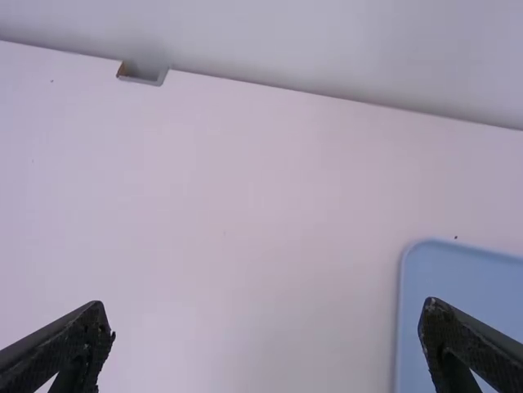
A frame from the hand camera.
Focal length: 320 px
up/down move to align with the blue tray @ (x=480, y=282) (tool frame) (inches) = 5.7 down
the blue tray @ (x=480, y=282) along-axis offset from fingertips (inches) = 7.4
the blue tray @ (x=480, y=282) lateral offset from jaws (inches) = 8.7 right
